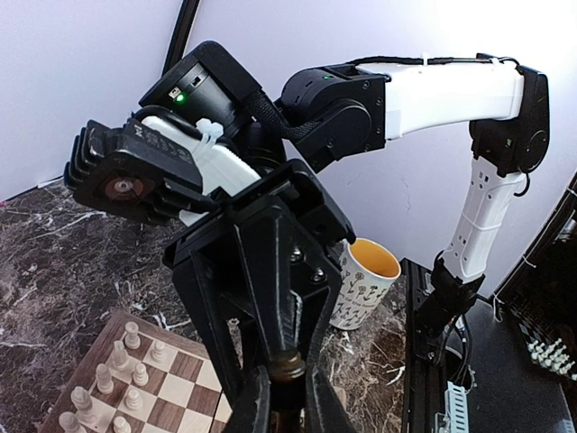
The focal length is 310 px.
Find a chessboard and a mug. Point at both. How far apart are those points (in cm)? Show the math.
Chessboard: pixel (183, 397), depth: about 25.9 cm
Mug: pixel (370, 286), depth: about 39.6 cm
Gap across the image: about 23.1 cm
Depth gap = 39.6 - 25.9 = 13.7 cm
Distance = sqrt(gap across the image^2 + depth gap^2) = sqrt(23.1^2 + 13.7^2) = 26.9 cm
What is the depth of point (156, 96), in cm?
17.0
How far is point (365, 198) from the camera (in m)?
0.701
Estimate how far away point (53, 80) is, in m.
0.414
